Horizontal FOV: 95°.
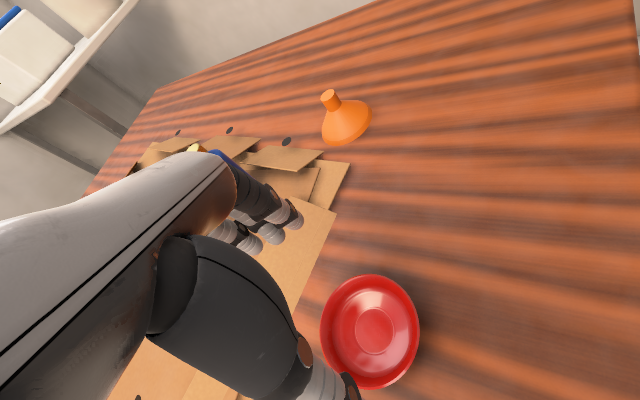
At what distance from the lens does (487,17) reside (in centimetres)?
47.3

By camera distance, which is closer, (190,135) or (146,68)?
(190,135)

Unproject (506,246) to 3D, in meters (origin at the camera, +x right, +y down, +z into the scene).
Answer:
(0.189, 0.047, 0.300)

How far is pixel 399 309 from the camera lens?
12.33 inches

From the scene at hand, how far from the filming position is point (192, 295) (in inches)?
3.64

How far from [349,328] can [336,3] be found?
1.44 metres

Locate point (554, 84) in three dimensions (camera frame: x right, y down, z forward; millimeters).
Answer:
(285, -140, 359)

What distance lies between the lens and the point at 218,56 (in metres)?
1.88

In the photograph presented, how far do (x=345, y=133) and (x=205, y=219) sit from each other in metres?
0.40

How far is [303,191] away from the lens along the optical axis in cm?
47.9

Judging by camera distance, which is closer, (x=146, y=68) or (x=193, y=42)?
(x=193, y=42)

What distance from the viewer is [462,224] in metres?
0.33

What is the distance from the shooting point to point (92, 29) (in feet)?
4.59

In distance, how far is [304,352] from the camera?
130mm

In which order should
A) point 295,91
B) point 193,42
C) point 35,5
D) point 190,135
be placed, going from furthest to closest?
point 35,5 → point 193,42 → point 190,135 → point 295,91

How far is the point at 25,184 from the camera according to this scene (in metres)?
2.18

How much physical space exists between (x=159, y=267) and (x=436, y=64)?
51.8 centimetres

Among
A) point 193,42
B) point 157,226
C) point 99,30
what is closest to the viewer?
point 157,226

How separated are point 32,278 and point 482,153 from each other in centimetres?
40.5

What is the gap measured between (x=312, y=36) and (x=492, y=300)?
737 millimetres

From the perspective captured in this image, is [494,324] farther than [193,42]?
No

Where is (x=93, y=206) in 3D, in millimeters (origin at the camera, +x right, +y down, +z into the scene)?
(-65, 2, 85)

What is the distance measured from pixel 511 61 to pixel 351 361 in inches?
17.31
